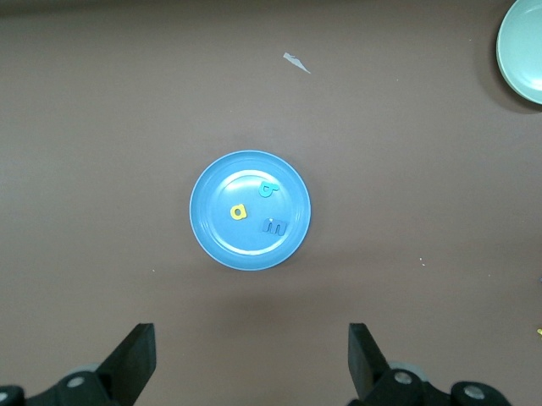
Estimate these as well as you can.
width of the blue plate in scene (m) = 0.20
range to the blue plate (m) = 0.55
